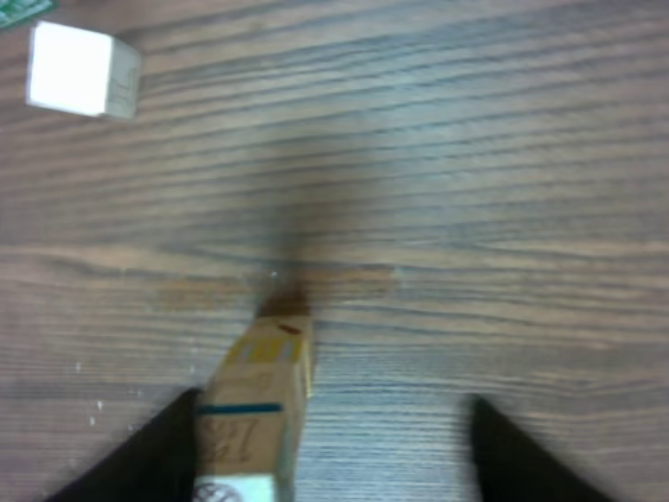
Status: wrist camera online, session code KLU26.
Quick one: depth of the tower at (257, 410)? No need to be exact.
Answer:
approx. 0.14 m
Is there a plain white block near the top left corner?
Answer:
Yes, there is.
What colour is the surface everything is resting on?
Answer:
The surface is brown with a wood-grain pattern.
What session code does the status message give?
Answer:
KLU26
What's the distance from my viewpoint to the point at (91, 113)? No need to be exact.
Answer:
approx. 0.19 m
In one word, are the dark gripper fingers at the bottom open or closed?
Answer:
Open
